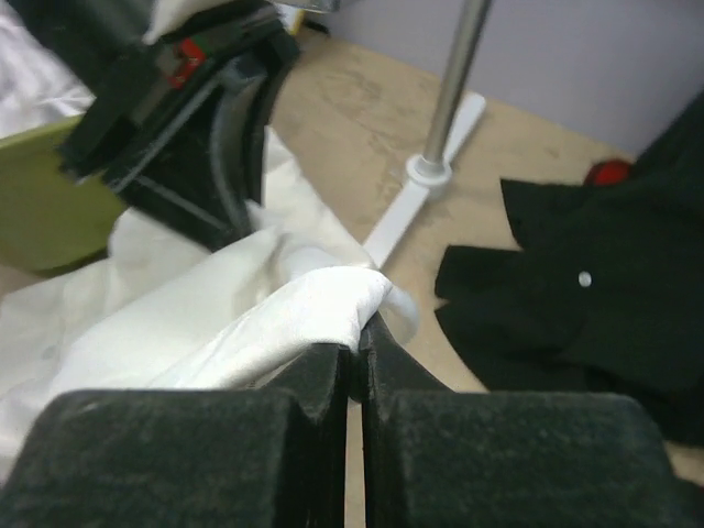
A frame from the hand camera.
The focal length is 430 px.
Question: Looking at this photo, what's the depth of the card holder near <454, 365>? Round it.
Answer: Not visible.

Question: quick q: the spot at <451, 374> under 900mm from the cam? Return a boolean.
Answer: True

Question: Which is further into the scene, the spot at <649, 220> or the spot at <272, 69>?
Answer: The spot at <649, 220>.

